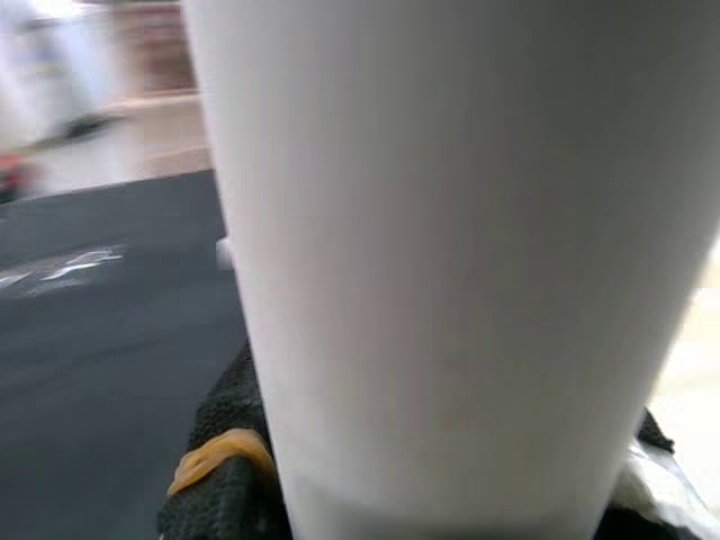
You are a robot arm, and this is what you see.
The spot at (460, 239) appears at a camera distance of 4.3 centimeters.
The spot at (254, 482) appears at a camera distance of 6.2 centimeters.
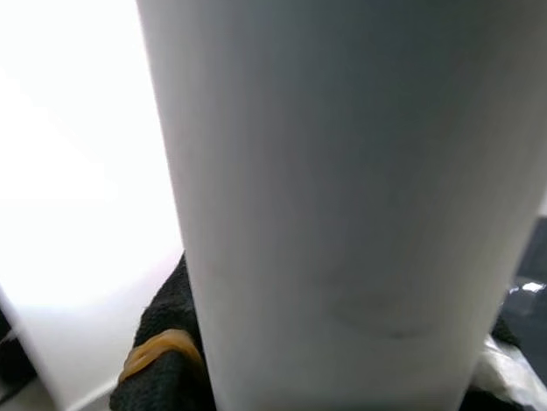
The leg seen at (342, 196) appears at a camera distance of 4.1 centimeters.
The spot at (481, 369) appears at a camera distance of 6.1 centimeters.
